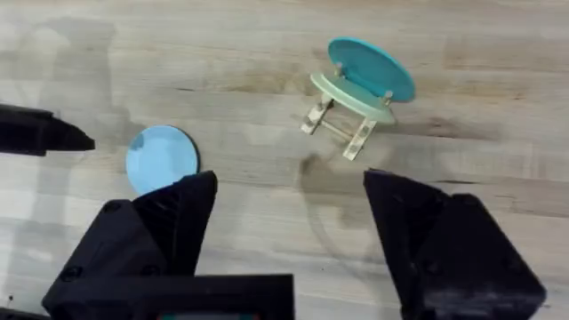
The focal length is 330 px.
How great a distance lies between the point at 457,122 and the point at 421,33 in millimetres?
129

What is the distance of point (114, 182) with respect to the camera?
0.510 metres

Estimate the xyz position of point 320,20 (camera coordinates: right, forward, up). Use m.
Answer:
(0.045, 0.459, 0.190)

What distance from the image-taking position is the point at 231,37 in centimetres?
48.0

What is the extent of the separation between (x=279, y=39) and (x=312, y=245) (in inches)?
11.78

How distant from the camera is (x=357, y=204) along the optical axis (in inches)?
17.74

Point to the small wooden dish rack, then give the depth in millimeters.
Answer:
(359, 139), 435 millimeters

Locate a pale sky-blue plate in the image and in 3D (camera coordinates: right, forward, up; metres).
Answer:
(160, 157), at (-0.194, 0.493, -0.004)

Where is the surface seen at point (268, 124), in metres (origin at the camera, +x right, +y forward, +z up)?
(-0.029, 0.471, 0.044)

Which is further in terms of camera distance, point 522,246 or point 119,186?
point 119,186

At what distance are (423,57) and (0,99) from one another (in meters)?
0.673

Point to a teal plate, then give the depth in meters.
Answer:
[373,67], 0.364 meters

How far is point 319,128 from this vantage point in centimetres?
45.9

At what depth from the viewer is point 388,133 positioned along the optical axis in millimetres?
444

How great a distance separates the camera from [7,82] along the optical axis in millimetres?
542

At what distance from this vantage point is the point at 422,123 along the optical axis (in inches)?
17.21

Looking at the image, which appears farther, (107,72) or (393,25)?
(107,72)

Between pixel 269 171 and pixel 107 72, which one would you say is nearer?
pixel 269 171

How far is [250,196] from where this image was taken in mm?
475

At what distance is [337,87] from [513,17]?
10.65 inches
